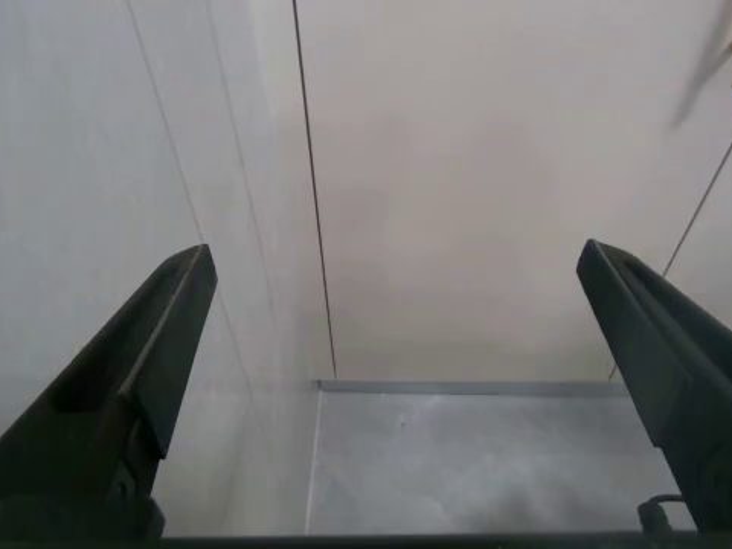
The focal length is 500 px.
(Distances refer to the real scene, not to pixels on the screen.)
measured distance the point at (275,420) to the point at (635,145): 16.4 in
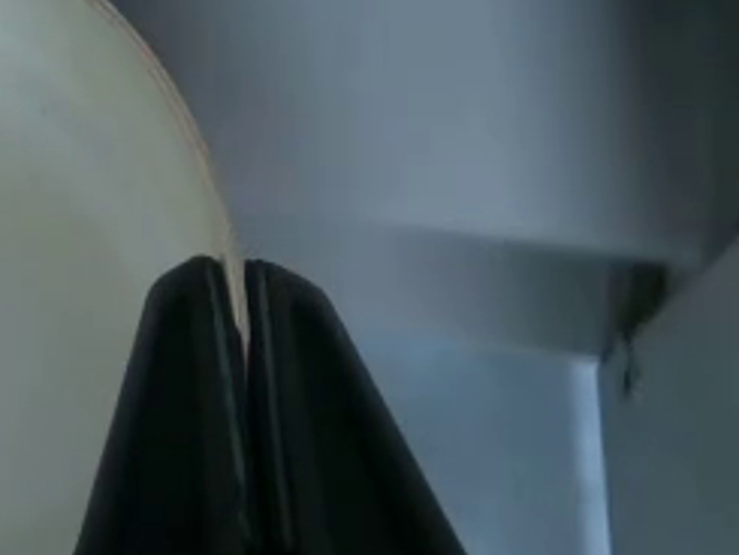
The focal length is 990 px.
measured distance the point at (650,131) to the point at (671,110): 0.6 in
